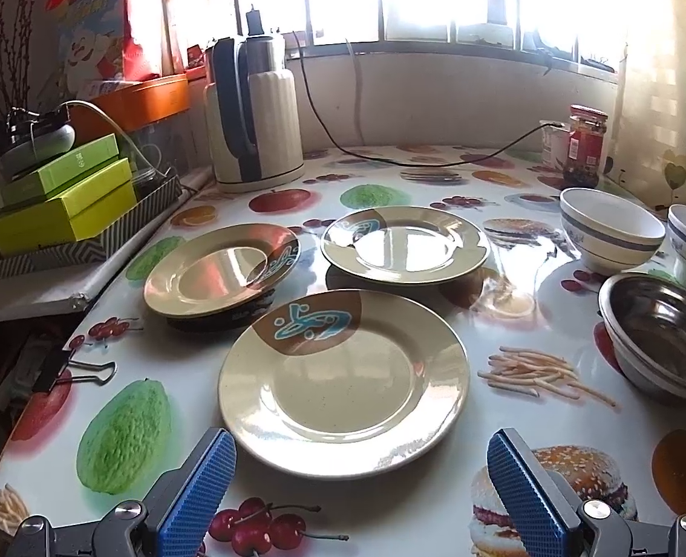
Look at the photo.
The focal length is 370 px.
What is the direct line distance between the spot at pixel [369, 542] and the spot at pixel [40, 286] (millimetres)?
Roughly 521 mm in a straight line.
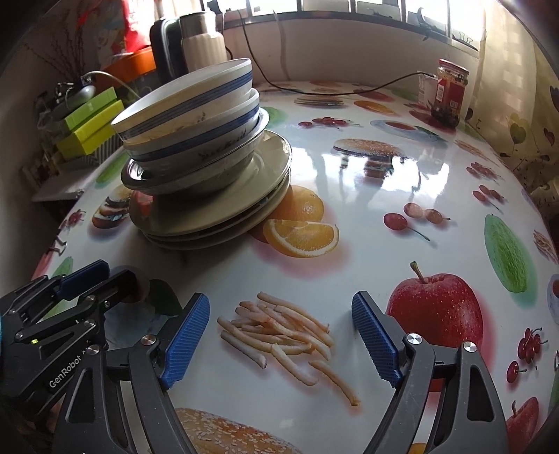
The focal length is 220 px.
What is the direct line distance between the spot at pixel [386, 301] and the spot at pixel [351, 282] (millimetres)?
Roughly 26 mm in a straight line.
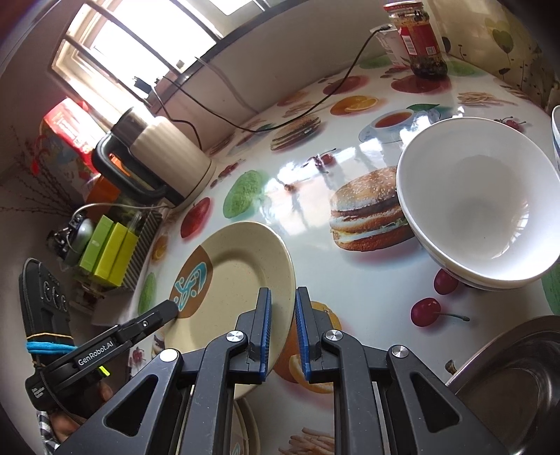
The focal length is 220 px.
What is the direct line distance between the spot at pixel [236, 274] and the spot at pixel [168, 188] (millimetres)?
Roughly 312 mm in a straight line.
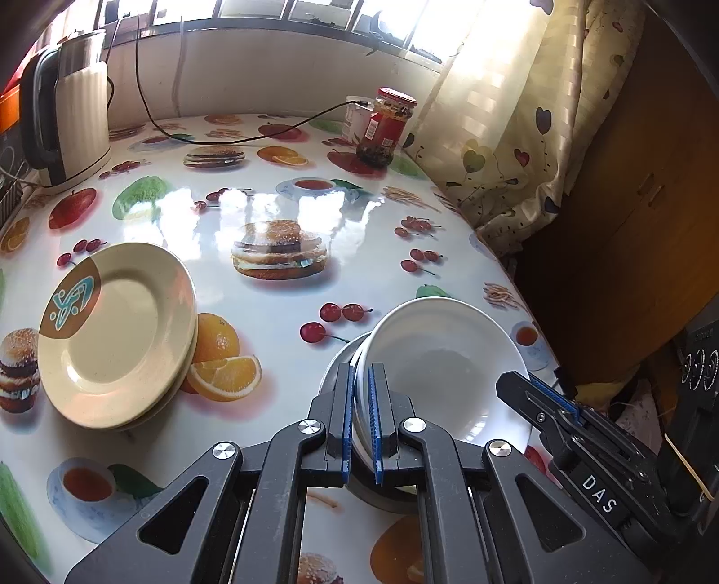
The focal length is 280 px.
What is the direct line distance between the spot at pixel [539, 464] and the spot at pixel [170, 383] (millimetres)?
Roughly 323 mm in a straight line.
